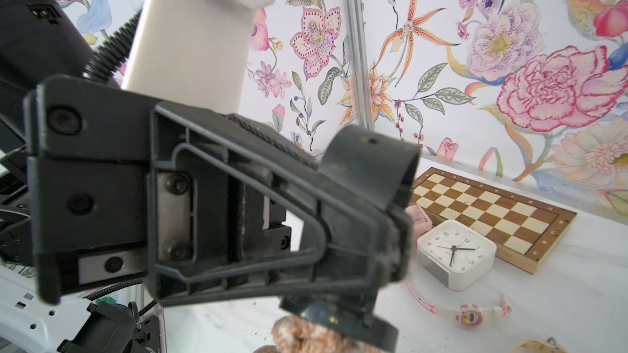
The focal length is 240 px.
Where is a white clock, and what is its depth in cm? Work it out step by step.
Location: (455, 251)
Endpoints: (435, 276), (473, 230)
Span in the image = √((473 − 435)² + (276 − 230)²) = 60 px
True span ≈ 9.4 cm
Distance from the camera = focal length × true span ÷ span in the image = 240 × 9.4 ÷ 60 = 37.6 cm
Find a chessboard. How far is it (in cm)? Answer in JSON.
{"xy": [524, 224], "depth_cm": 38.7}
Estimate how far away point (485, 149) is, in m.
0.55
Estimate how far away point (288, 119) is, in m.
0.71
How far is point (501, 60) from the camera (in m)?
0.46
